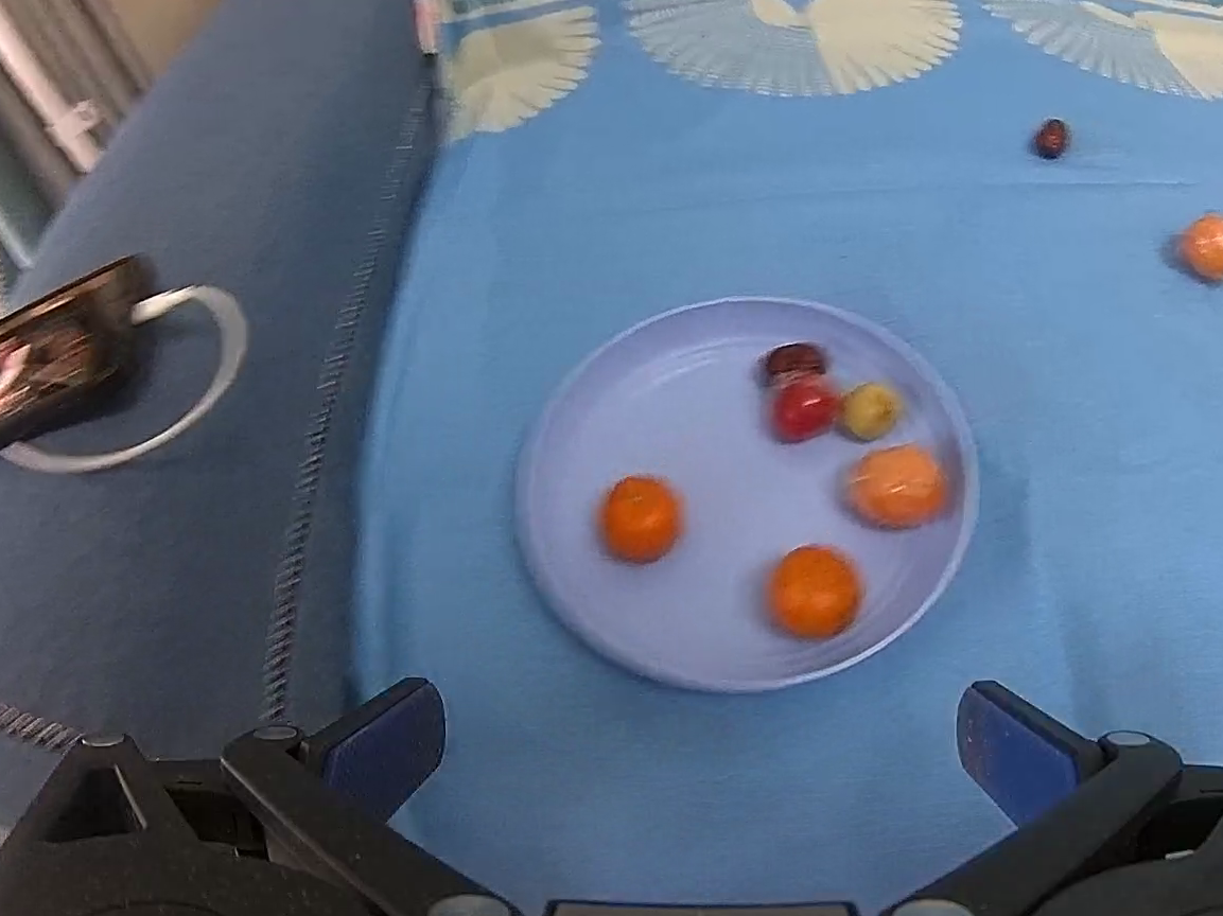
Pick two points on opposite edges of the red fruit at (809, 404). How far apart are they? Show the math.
Actual span ≈ 3.3 cm
Edge pixels: (771, 421), (836, 392)
Span in pixels = √((836 − 771)² + (421 − 392)²) = 71 px
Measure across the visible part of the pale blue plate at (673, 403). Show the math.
Actual span ≈ 19.9 cm
Edge pixels: (517, 495), (977, 495)
Span in pixels = 977 − 517 = 460 px
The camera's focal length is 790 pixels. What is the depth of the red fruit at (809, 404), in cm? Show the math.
Distance from the camera = focal length × actual span / span in pixels = 790 × 3.3 / 71 = 36.7 cm
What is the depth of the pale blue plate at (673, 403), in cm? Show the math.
Distance from the camera = focal length × actual span / span in pixels = 790 × 19.9 / 460 = 34.2 cm
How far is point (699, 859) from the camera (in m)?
0.28
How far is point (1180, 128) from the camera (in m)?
0.46
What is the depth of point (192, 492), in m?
0.26
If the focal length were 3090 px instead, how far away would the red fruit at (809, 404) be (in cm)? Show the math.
Distance from the camera = focal length × actual span / span in pixels = 3090 × 3.3 / 71 = 143.6 cm
